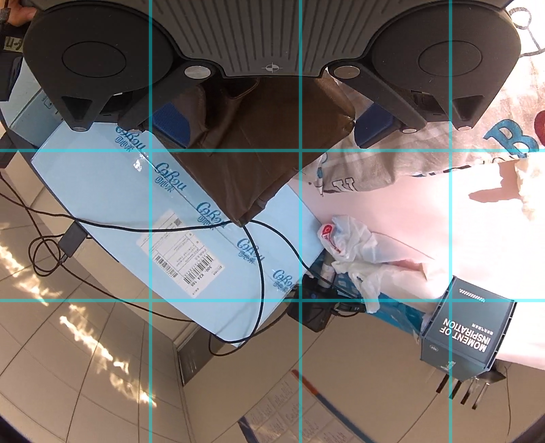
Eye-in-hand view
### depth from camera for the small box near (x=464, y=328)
8.6 in.

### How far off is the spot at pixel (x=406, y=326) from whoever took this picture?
16.7 in.

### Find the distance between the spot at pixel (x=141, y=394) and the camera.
73.7 in.

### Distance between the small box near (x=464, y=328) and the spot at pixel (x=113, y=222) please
19.3 in.

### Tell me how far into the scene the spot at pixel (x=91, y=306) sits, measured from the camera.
100.7 in.

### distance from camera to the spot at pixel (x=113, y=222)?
12.5 in.

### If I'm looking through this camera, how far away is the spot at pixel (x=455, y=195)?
7.1 in.

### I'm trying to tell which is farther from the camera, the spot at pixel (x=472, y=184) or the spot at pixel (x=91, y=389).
The spot at pixel (x=91, y=389).

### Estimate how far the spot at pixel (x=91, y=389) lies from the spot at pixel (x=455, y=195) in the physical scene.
103.7 in.

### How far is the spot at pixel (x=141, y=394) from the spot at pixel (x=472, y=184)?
119.2 in.

